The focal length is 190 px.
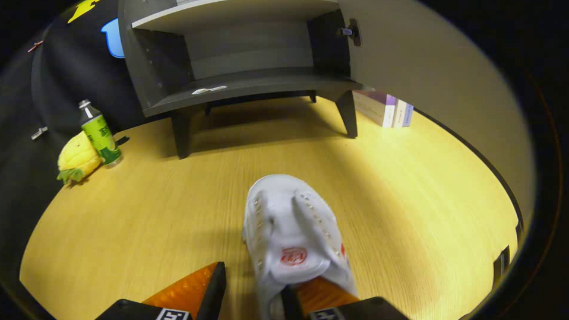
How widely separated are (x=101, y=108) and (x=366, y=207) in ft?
3.011

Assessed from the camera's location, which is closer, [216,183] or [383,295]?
[383,295]

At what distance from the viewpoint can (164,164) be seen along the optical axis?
336mm

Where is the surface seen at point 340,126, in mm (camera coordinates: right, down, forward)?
(131, -93, 440)

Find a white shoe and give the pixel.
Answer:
(293, 230)

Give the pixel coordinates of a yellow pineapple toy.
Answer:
(77,158)

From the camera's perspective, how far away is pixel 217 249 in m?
0.181

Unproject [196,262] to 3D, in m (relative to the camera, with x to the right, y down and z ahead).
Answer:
(-0.091, 0.125, 0.164)

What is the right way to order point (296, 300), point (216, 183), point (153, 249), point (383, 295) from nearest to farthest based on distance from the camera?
point (296, 300), point (383, 295), point (153, 249), point (216, 183)

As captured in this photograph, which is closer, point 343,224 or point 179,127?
point 343,224

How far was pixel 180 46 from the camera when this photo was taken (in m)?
0.389

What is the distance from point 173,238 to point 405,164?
393 mm

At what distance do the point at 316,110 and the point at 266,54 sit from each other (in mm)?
242

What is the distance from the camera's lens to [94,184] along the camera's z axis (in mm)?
290

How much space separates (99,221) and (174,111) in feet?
0.889

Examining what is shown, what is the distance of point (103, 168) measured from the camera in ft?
1.146

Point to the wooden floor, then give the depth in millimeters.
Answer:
(153,218), 217 millimeters

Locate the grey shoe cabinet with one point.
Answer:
(237,81)

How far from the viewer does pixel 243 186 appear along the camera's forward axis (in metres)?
0.271

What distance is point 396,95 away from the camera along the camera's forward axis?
0.194 metres

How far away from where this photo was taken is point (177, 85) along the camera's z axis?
0.387m

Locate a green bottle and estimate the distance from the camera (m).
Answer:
(101, 135), 0.309 m
